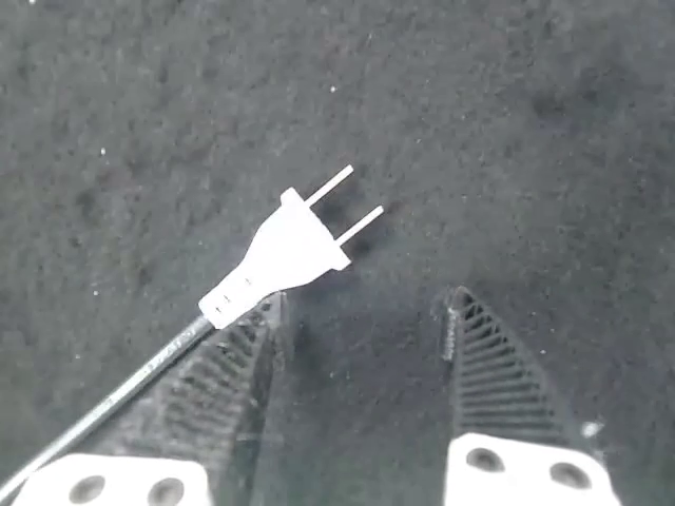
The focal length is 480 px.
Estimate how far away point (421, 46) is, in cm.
13.4
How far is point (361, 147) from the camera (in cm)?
13.3
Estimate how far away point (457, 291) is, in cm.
12.8
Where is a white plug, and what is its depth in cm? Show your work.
Pixel: (293, 250)
Endpoints: (270, 215), (304, 283)
Apparent size = sqrt((304 - 270)**2 + (283 - 215)**2) = 76 px
Actual size ~ 2.1 cm
Depth = focal length * actual size / apparent size = 480 * 2.1 / 76 = 13.3 cm
